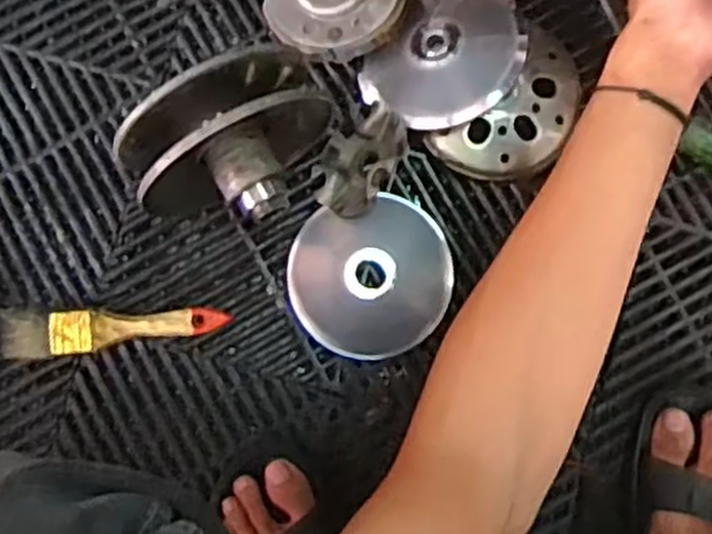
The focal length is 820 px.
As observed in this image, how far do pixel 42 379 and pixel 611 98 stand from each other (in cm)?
48.7

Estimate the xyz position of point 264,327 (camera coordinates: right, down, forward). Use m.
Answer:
(-0.074, 0.046, 0.668)

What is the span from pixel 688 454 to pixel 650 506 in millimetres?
49

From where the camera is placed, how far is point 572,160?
1.459 feet

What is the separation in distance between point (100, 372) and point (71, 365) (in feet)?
0.085

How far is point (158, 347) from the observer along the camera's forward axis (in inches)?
26.12

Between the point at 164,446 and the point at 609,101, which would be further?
the point at 164,446

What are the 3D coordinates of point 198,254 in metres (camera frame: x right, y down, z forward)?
(-0.128, -0.012, 0.670)

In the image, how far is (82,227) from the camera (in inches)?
26.37

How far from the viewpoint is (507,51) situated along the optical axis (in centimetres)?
61.3

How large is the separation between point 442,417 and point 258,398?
11.52 inches

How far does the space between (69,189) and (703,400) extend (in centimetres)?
53.1

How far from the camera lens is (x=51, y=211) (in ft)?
2.207

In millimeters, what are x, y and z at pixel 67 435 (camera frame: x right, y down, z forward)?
(-228, 130, 662)

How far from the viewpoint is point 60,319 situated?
25.55 inches

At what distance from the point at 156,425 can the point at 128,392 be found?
0.035 m

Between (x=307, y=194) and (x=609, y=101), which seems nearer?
(x=609, y=101)

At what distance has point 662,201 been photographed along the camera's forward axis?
0.665 m

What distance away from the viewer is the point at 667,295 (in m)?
0.665

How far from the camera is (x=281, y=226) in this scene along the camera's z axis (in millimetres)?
668
